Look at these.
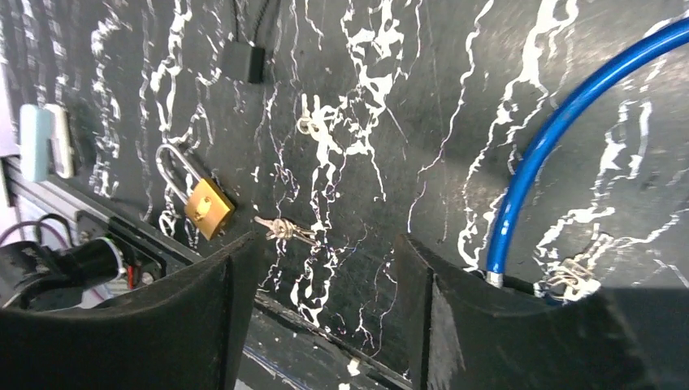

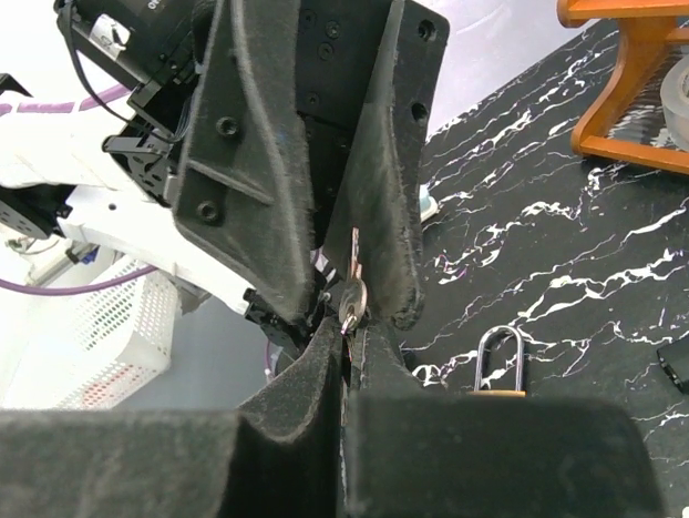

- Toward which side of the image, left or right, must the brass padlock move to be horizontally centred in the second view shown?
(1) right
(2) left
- 2
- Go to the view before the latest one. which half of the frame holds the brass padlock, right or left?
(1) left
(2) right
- 1
